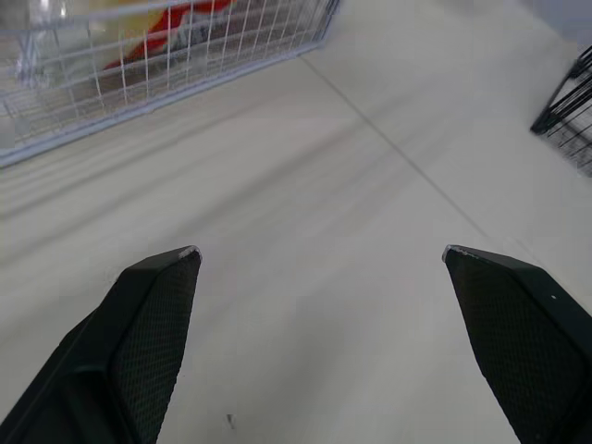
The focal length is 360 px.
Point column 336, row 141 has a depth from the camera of 29.9 cm.
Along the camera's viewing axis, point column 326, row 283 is 22.2 cm out.
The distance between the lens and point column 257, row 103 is 29.0 cm.
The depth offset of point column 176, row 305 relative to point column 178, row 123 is -17.3 cm.
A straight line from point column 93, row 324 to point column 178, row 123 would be 21.9 cm long.
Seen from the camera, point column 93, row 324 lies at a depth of 6.1 cm.
